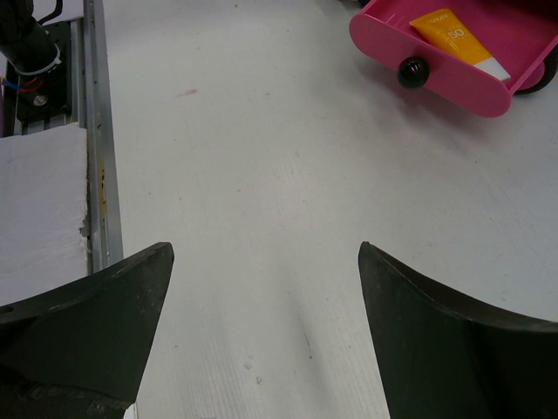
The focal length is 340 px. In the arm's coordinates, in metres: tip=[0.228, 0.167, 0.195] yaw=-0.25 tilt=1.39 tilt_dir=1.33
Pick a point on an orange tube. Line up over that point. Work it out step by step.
Orange tube: at (453, 36)
Going straight down, the gripper lands at: (284, 329)
Error right in the picture ≈ 0.174 m
Error up in the picture ≈ 0.263 m
Picture right, in the arm's axes = (cos(yaw), sin(yaw)) = (cos(-0.25), sin(-0.25)) = (0.969, -0.247)
Picture up, in the arm's axes = (-sin(yaw), cos(yaw)) = (0.247, 0.969)
Move = error right * picture right + error up * picture up = 0.174 * (0.969, -0.247) + 0.263 * (0.247, 0.969) = (0.234, 0.212) m
New position = tip + move = (0.228, 0.167) + (0.234, 0.212) = (0.462, 0.379) m
Length of the move = sqrt(0.234^2 + 0.212^2) = 0.316 m
Lined up before the move (within 0.02 m)? 0.316 >= 0.02, so no
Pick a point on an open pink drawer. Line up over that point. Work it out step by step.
Open pink drawer: at (462, 83)
Going straight down, the gripper lands at: (284, 329)
Error right in the picture ≈ 0.170 m
Error up in the picture ≈ 0.202 m
Picture right, in the arm's axes = (cos(yaw), sin(yaw)) = (cos(-0.25), sin(-0.25)) = (0.969, -0.247)
Picture up, in the arm's axes = (-sin(yaw), cos(yaw)) = (0.247, 0.969)
Move = error right * picture right + error up * picture up = 0.170 * (0.969, -0.247) + 0.202 * (0.247, 0.969) = (0.215, 0.154) m
New position = tip + move = (0.228, 0.167) + (0.215, 0.154) = (0.443, 0.321) m
Length of the move = sqrt(0.215^2 + 0.154^2) = 0.264 m
Lined up before the move (within 0.02 m)? 0.264 >= 0.02, so no
